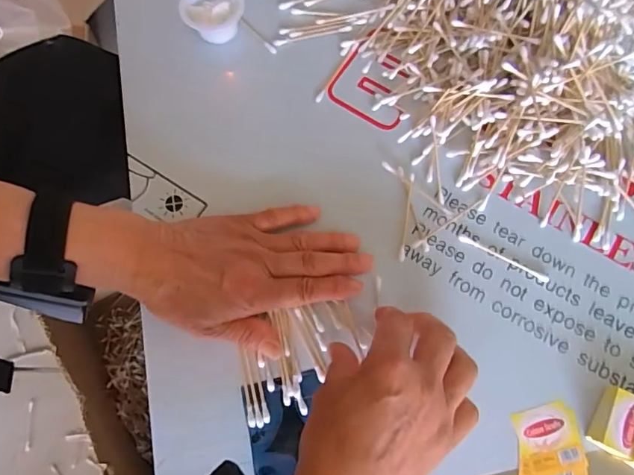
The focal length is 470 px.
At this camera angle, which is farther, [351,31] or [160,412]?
[351,31]

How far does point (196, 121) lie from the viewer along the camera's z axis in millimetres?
399

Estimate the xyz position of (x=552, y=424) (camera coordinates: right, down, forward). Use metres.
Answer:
(0.163, 0.130, 0.328)

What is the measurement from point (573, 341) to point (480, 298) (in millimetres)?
72

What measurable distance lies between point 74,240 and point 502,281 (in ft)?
0.997

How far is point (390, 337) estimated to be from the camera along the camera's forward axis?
0.281 meters

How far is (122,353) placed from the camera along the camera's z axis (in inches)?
28.96

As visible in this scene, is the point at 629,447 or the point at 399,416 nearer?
the point at 399,416

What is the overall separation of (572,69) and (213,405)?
36.4 cm

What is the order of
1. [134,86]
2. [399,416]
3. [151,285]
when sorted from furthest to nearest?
[134,86] > [151,285] > [399,416]

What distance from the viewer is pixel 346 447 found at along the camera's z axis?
0.240m

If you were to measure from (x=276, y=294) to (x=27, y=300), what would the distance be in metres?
0.172

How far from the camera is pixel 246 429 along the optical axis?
0.328m

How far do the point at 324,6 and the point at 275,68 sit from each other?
0.268 feet

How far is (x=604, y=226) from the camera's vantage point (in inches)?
14.35

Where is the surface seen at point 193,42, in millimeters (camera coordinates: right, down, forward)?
(-113, -178, 417)

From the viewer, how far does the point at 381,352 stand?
27.2 cm

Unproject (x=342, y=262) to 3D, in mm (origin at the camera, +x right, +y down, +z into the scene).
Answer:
(19, 18, 342)

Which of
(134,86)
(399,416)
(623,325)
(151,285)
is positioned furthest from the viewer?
(134,86)

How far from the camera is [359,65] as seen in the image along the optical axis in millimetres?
409

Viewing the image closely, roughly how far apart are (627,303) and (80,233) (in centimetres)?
39.4

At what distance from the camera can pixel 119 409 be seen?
2.279ft

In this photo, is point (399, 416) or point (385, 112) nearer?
point (399, 416)
